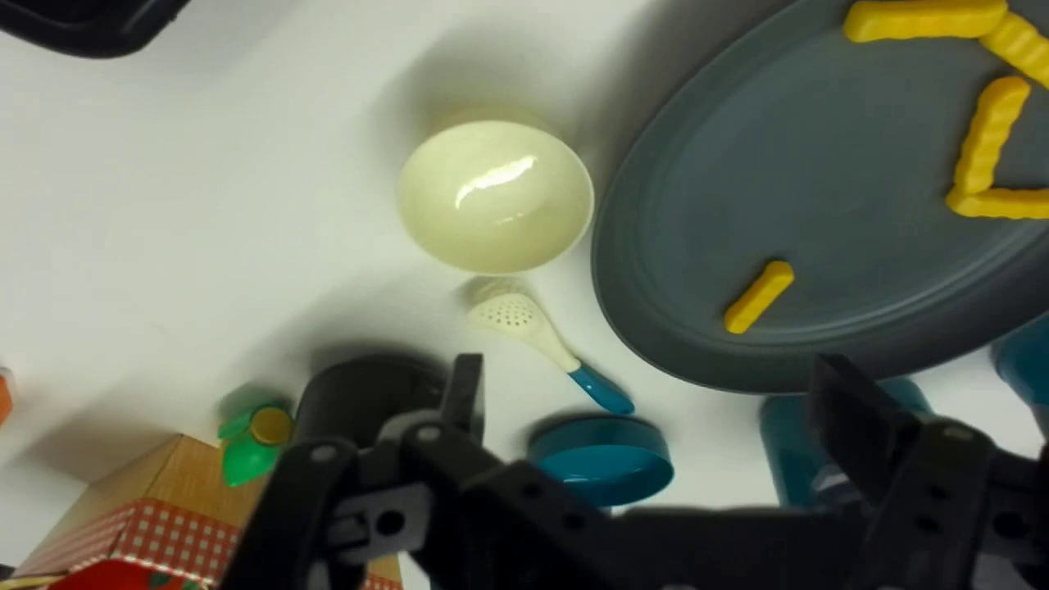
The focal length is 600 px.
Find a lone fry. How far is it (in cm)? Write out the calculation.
Location: (760, 296)
Edges: (727, 331), (788, 263)
Apparent size = sqrt((788 - 727)^2 + (331 - 263)^2) = 91 px
Real size ≈ 5.2 cm
Depth = focal length * real size / apparent size = 600 * 5.2 / 91 = 34.3 cm
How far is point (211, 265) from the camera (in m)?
0.33
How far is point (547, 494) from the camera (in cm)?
9.1
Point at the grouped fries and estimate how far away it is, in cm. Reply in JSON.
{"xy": [987, 135], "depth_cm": 26.2}
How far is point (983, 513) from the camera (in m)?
0.09
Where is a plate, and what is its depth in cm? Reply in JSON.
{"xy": [819, 205], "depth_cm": 29.9}
